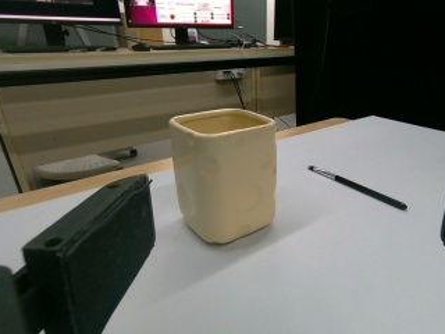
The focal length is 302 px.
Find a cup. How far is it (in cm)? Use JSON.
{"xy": [223, 173], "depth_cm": 24.6}
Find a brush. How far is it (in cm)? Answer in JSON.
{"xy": [359, 188], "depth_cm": 38.0}
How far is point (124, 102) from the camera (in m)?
1.376
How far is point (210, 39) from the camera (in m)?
2.023
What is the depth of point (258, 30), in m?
3.204
